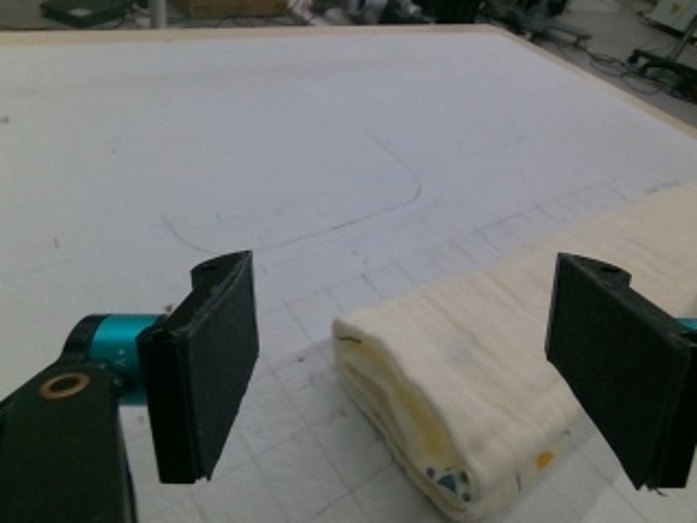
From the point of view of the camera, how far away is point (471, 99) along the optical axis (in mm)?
386

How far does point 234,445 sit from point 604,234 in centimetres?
19.4

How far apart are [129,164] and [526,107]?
0.319 m

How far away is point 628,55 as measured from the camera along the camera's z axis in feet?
10.571

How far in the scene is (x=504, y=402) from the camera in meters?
0.136

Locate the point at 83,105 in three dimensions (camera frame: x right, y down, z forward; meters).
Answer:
(-0.148, -0.087, 0.265)

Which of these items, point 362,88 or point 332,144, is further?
point 362,88

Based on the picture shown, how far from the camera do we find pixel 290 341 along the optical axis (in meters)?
0.176

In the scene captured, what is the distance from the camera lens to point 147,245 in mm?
196

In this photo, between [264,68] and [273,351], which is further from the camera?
[264,68]

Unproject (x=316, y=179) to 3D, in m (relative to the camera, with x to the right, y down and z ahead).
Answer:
(-0.017, -0.044, 0.255)

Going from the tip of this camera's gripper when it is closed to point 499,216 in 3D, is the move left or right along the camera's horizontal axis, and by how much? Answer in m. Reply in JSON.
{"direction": "right", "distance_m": 0.073}

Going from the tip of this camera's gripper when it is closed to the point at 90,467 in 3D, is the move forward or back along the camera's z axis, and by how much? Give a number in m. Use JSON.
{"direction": "back", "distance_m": 0.061}

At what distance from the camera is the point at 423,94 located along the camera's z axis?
372 millimetres

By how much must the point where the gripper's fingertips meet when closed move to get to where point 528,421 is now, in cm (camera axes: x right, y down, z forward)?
(3.9, 4.0, 2.2)

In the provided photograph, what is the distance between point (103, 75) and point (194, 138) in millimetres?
88

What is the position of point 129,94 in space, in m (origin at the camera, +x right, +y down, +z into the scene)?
(-0.131, -0.100, 0.282)

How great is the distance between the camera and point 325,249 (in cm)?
21.6

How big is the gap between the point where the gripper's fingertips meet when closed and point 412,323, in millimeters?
44

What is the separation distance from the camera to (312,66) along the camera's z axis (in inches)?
14.51

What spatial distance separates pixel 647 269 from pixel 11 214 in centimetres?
27.6

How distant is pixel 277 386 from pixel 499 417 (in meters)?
0.073

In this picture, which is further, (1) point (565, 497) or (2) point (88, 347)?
(1) point (565, 497)

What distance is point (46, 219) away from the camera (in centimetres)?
19.6

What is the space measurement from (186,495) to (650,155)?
412 millimetres

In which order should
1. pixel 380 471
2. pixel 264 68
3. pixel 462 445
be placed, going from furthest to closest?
pixel 264 68 → pixel 380 471 → pixel 462 445

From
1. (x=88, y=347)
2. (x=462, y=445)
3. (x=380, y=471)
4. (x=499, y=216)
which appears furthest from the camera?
(x=499, y=216)
